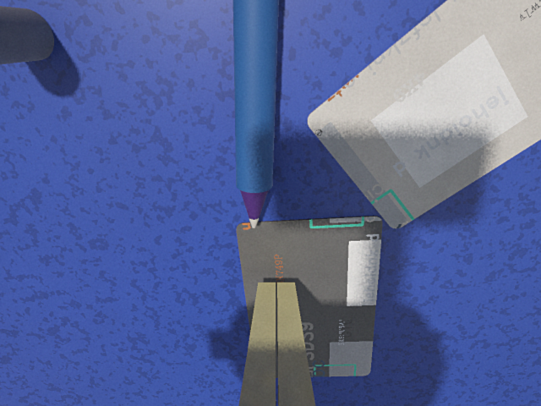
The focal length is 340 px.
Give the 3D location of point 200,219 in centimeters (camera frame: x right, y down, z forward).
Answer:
(-2.6, 0.6, 12.7)

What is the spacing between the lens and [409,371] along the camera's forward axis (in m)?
0.161

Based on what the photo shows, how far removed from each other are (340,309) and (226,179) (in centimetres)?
7.4

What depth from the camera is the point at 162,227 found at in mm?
129

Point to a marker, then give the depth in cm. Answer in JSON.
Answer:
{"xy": [254, 99], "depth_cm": 9.5}

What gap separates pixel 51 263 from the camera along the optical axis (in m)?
0.138

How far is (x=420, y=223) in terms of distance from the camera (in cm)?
12.5

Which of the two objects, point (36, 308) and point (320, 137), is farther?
point (36, 308)

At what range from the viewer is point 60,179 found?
0.121m

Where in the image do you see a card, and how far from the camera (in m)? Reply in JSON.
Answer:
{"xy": [323, 283], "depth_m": 0.138}

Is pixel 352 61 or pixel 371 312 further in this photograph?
pixel 371 312

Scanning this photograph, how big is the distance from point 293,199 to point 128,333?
100 mm

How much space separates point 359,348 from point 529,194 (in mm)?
91

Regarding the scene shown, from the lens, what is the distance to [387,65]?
101 millimetres

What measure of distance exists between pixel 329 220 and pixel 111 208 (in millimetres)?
80

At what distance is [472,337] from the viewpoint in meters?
0.150

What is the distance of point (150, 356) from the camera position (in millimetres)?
161

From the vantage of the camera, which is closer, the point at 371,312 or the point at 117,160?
the point at 117,160

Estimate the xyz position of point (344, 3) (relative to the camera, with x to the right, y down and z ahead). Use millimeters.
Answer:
(21, -55, 95)
